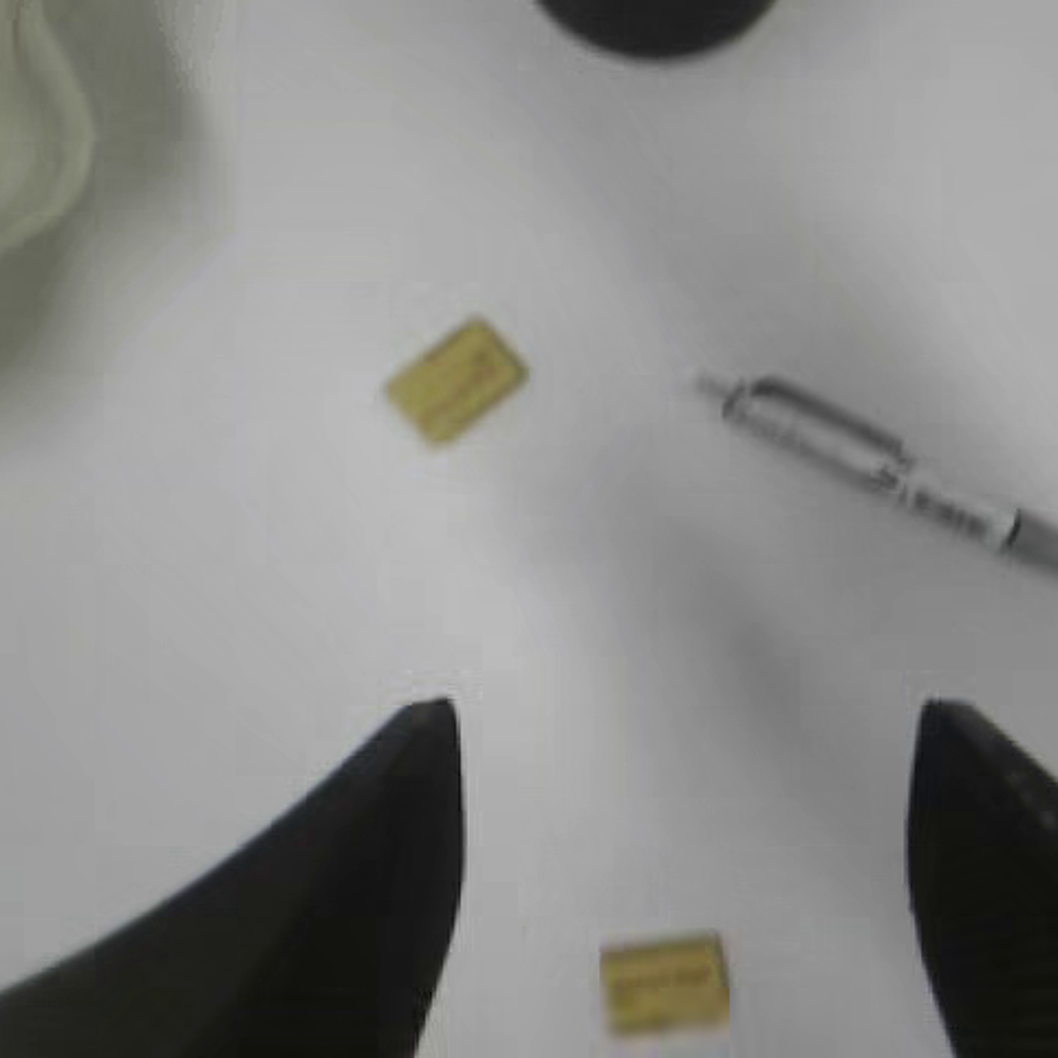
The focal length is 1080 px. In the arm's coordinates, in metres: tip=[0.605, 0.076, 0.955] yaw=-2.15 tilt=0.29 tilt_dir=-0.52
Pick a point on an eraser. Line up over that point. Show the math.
Eraser: at (664, 984)
Where the gripper would land: (680, 554)
Error right in the image ≈ -0.003 m
Error up in the image ≈ -0.121 m
Image right, in the arm's axes = (cos(yaw), sin(yaw)) = (cos(-2.15), sin(-2.15)) = (-0.547, -0.837)
Image up, in the arm's axes = (-sin(yaw), cos(yaw)) = (0.837, -0.547)
Move = error right × image right + error up × image up = -0.003 × (-0.547, -0.837) + (-0.121) × (0.837, -0.547) = (-0.100, 0.069) m
Goal = tip + move = (0.605, 0.076) + (-0.100, 0.069) = (0.505, 0.145) m
Distance to move = √((-0.100)² + 0.069²) = 0.121 m
Lined up already (within 0.02 m)? 0.121 ≥ 0.02, so no
